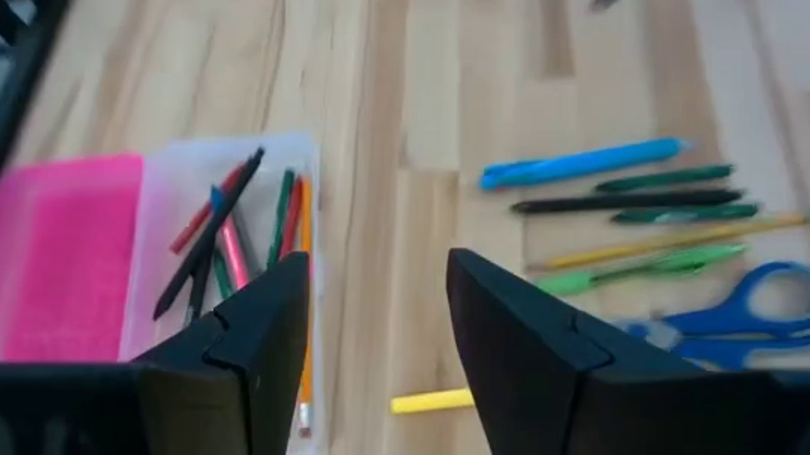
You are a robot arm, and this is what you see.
[request] Where is the green pen at (680, 265) left-right relative to the gripper fingers, and how far? Answer in a sentence.
[reply] The left-right offset of the green pen at (680, 265) with respect to the end effector is 8.0 in right.
[request] How far ahead along the tool axis is the green pen at (680, 265) from the TCP? Answer in a sentence.
[reply] The along-axis distance from the fingertips to the green pen at (680, 265) works out to 6.8 in.
